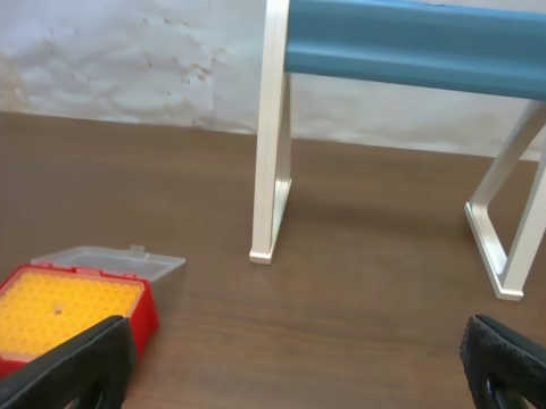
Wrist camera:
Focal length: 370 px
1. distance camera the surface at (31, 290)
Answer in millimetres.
332 millimetres, roughly.
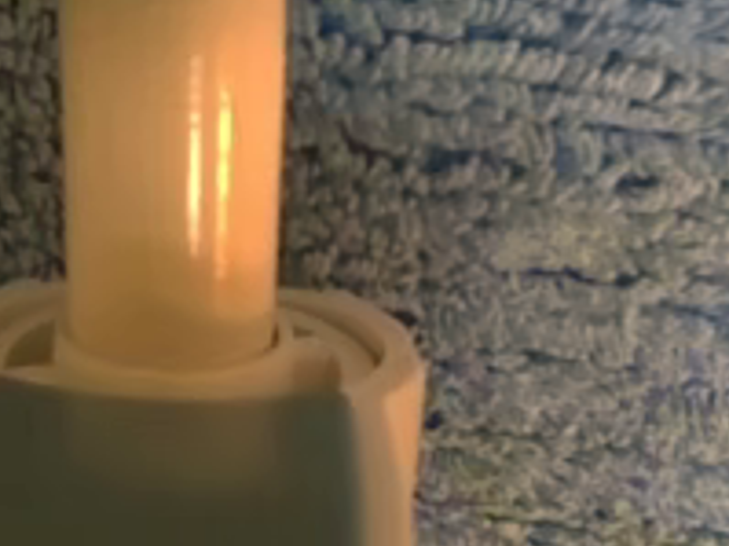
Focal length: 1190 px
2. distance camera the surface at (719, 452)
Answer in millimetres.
100 millimetres, roughly.
